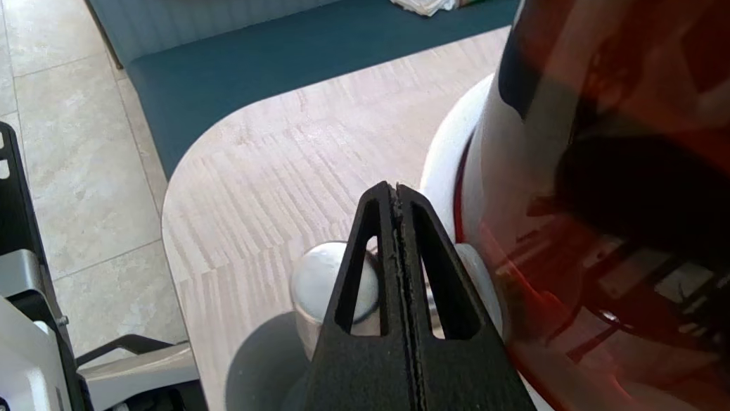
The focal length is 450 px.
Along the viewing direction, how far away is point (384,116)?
The depth is 51.4 cm.
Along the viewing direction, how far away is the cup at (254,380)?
The depth is 23.2 cm.
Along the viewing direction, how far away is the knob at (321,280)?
The depth is 11.2 cm.
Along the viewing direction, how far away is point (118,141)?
The depth is 149.4 cm.
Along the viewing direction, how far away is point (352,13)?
The depth is 115.8 cm.
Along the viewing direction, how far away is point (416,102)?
The depth is 52.9 cm.
